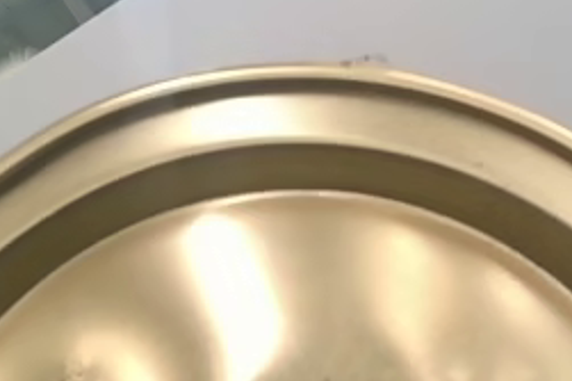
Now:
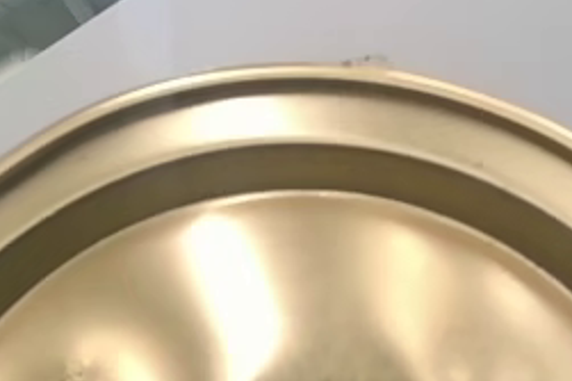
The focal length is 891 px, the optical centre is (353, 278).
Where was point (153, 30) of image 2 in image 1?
[153, 30]
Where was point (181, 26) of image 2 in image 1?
[180, 25]
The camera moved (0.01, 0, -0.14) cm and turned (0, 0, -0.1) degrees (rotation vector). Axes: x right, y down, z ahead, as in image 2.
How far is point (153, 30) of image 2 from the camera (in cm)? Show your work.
In image 1: (153, 30)
Lens distortion: small
Without the rotation = (153, 30) rotated by (0, 0, 0.1) degrees = (153, 30)
Shift in x = 153 - 153 = 0 px, too small to triangulate
Depth ≈ 35.7 cm
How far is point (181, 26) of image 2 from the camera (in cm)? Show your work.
In image 1: (180, 25)
Lens distortion: small
Without the rotation = (180, 25) rotated by (0, 0, 0.1) degrees = (180, 25)
Shift in x = 180 - 181 = -1 px, too small to triangulate
Depth ≈ 35.7 cm
